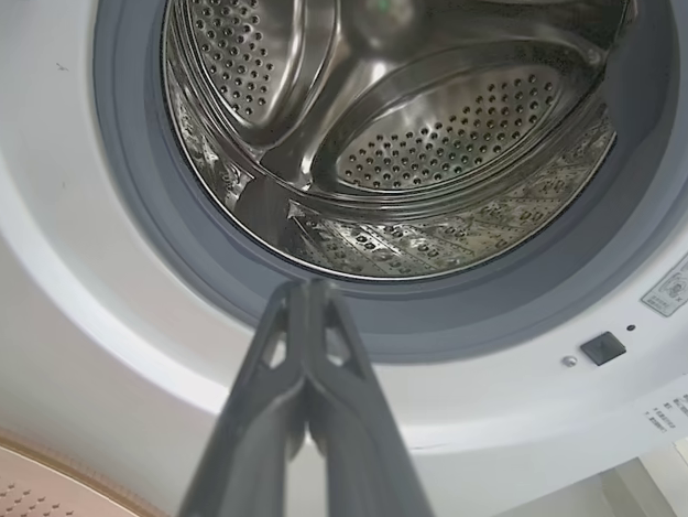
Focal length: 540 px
**Question:** Which sits in front relative to the camera, point <41, 35> or point <472, 409>? Answer in a sentence.
**Answer:** Looking at point <41, 35> and point <472, 409>, the camera sits closer to point <41, 35>.

**Question:** From where this photo was taken, how far away is point <110, 246>? Answer in a sentence.
**Answer:** From the lens, point <110, 246> is about 0.362m away.

**Question:** What depth would a depth sensor at the camera report for point <34, 108>? Answer in a sentence.
**Answer:** Along the camera's viewing axis, point <34, 108> is 0.310m out.

